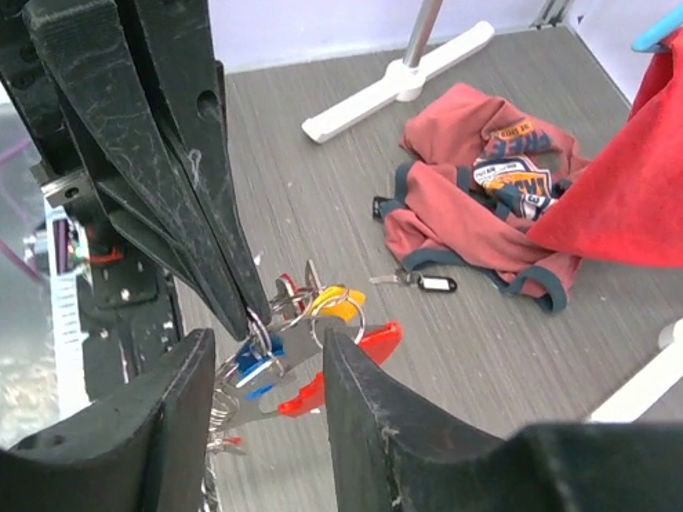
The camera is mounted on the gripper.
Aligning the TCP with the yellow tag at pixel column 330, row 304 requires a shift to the right.
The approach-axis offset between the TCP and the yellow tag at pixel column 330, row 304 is 0.044m.
